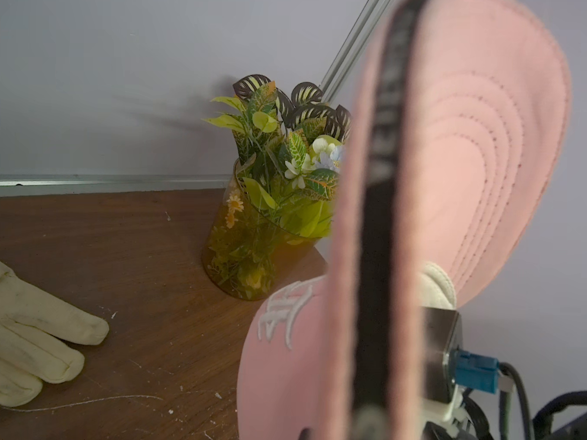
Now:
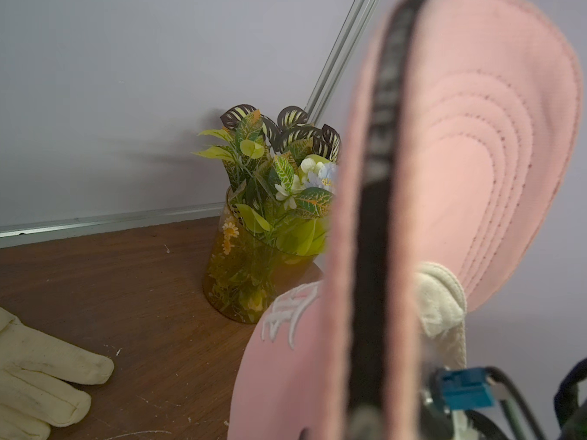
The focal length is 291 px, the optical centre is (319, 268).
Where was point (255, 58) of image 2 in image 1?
[274, 26]
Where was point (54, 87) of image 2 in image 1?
[62, 32]
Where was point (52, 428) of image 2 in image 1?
[44, 384]
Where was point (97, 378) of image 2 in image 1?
[92, 339]
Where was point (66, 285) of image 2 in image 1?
[64, 242]
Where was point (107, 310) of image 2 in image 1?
[104, 272]
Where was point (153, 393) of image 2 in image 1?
[147, 358]
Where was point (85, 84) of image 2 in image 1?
[95, 32]
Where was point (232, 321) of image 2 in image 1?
[229, 296]
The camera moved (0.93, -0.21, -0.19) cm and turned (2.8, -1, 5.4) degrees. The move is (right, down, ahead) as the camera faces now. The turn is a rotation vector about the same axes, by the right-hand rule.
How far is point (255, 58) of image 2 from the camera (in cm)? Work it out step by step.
Same point in image 1: (274, 26)
Lens distortion: small, but non-square pixels can throw off triangulation
Depth by eye ~ 46.1 cm
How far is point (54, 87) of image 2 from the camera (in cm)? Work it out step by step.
Same point in image 1: (62, 32)
Lens distortion: small, but non-square pixels can throw off triangulation
Depth by eye ~ 32.2 cm
